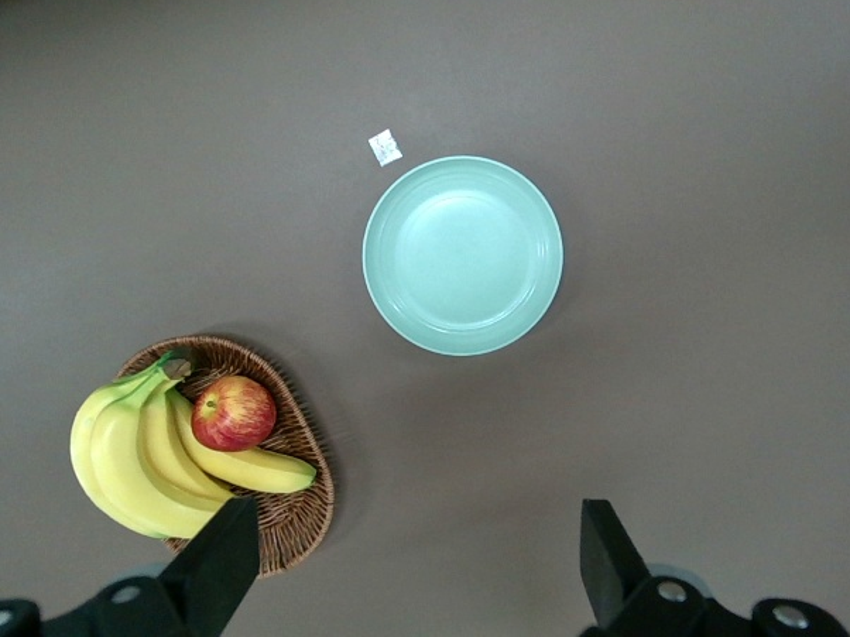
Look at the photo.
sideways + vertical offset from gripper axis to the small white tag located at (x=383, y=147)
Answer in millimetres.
63 millimetres left, 184 millimetres up
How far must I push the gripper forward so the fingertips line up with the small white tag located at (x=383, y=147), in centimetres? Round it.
40 centimetres
